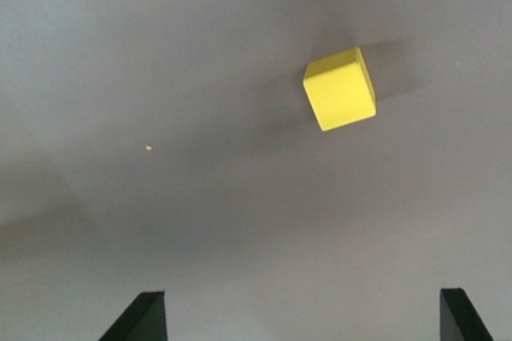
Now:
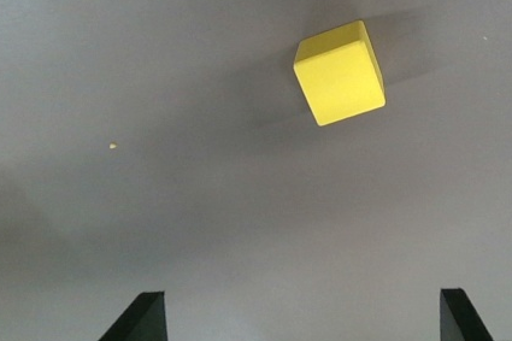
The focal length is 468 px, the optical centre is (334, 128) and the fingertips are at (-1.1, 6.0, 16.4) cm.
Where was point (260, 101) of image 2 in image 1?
[274, 111]
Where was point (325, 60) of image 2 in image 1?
[329, 78]
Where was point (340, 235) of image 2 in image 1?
[339, 230]
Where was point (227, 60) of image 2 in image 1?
[248, 77]
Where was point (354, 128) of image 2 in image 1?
[352, 134]
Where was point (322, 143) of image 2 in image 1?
[325, 148]
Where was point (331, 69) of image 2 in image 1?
[333, 84]
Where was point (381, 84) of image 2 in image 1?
[372, 98]
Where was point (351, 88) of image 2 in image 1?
[349, 100]
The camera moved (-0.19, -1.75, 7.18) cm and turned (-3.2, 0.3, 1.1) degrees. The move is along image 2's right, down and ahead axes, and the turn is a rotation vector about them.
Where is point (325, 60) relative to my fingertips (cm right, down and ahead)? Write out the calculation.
Match in image 1: (329, 78)
Lens distortion: small, but the shift is too small to rely on once the turn is undone
Estimated depth ≈ 29.4 cm
Right of the camera = (x − centre x) × depth ÷ focal length = (325 − 334) × 29.4 ÷ 468 = -0.6 cm
Down from the camera = (y − centre y) × depth ÷ focal length = (60 − 128) × 29.4 ÷ 468 = -4.3 cm
Offset = (right, down, depth) − fingertips = (-0.6, -4.3, 29.4) − (-1.1, 6.0, 16.4) = (0.5, -10.3, 13.0) cm
Would closing now pinch that exact spot? no
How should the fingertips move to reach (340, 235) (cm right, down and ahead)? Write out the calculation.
Match in image 1: (339, 230)
Lens distortion: small
Without the rotation = (339, 230) rotated by (3.2, -0.3, -1.1) degrees = (338, 203)
Shift in y = 203 − 235 = -32 px
Pixels from centre = 203 − 128 = 75 px
Depth = (focal length × move down − pixels from centre × move ahead) ÷ shift = (468 × (-1.75) − 75 × 7.18) ÷ (-32) = (-819 − 538.5) ÷ (-32) = -1357.5 ÷ (-32) = 42.4 cm
Right of the camera = (x − centre x) × depth ÷ focal length = (340 − 334) × 42.4 ÷ 468 = 0.5 cm
Down from the camera = (y − centre y) × depth ÷ focal length = (235 − 128) × 42.4 ÷ 468 = 9.7 cm
Offset = (right, down, depth) − fingertips = (0.5, 9.7, 42.4) − (-1.1, 6.0, 16.4) = (1.6, 3.7, 26.0) cm
Would closing now pinch that exact spot? no
